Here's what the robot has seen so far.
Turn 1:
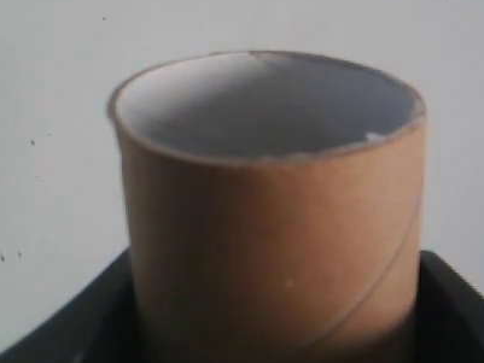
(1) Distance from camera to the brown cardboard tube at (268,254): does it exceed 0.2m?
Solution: no
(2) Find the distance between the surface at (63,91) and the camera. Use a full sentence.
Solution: By my estimate, the surface at (63,91) is 0.623m from the camera.
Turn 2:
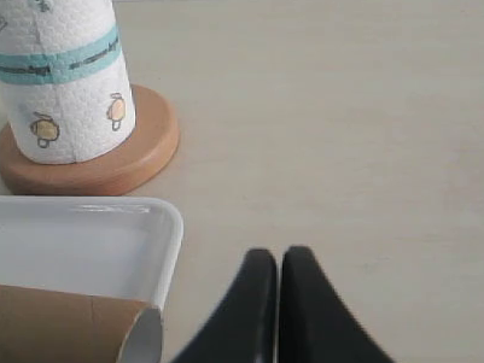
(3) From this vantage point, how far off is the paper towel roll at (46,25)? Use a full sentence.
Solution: The camera sees the paper towel roll at (46,25) at a depth of 0.335m.
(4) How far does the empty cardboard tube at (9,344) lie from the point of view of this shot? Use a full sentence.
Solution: Seen from the camera, the empty cardboard tube at (9,344) lies at a depth of 0.258m.
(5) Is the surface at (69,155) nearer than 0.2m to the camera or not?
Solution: no
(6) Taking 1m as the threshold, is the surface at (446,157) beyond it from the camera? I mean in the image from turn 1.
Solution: no
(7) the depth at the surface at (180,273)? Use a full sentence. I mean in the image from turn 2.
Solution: The camera's distance to the surface at (180,273) comes out to 0.348m.
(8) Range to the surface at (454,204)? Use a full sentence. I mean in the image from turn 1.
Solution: Looking through the camera, the surface at (454,204) is about 0.543m away.
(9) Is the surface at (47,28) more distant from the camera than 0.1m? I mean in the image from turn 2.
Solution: yes
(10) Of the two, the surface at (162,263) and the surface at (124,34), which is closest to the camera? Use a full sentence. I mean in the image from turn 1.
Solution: In the depth comparison of the surface at (162,263) and the surface at (124,34), the closer one is the surface at (162,263).
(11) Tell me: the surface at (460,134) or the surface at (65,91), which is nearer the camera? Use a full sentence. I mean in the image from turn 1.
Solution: From the camera's viewpoint, the closer of the surface at (460,134) and the surface at (65,91) is the surface at (460,134).
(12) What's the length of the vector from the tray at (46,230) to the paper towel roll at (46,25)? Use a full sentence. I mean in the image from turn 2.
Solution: The vector from the tray at (46,230) to the paper towel roll at (46,25) has a length of 0.127m.
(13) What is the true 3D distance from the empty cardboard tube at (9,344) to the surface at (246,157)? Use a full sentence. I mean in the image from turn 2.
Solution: The real-world distance between the empty cardboard tube at (9,344) and the surface at (246,157) is approximately 0.210m.
